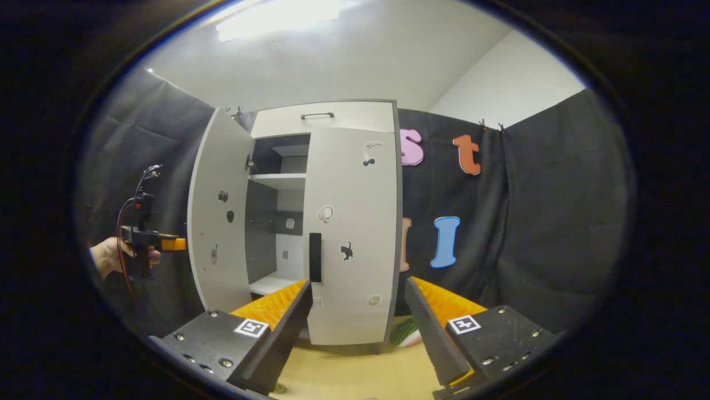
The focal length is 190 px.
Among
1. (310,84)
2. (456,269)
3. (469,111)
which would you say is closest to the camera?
(456,269)

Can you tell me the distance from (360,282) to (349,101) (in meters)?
0.683

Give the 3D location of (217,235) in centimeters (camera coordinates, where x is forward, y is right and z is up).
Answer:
(36.6, -35.8, -10.1)

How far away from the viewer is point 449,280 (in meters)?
0.829

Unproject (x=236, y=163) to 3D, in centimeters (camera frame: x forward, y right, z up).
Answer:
(44.9, -35.0, 12.5)

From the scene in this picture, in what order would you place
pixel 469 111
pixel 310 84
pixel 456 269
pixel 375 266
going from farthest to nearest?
pixel 310 84, pixel 469 111, pixel 456 269, pixel 375 266

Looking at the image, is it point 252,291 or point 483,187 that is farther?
point 483,187

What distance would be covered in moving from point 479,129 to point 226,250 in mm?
1491

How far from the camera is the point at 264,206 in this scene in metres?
0.654

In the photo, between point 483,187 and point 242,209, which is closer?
point 242,209

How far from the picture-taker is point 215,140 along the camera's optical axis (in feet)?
1.088

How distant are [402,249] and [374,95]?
7.516 feet

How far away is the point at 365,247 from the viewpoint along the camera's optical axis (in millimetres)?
491

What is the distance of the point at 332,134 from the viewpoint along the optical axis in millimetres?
516

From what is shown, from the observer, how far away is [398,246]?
494mm

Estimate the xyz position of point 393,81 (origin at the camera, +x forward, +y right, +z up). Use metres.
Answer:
(1.801, 0.471, 1.699)

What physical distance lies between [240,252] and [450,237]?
95.3 centimetres

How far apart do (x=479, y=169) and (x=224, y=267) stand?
1.293 m

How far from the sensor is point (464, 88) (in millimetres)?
1404

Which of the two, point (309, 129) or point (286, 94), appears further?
point (286, 94)

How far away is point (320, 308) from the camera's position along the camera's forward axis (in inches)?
18.26

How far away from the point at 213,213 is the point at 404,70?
235.7 cm

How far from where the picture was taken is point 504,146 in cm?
89.4
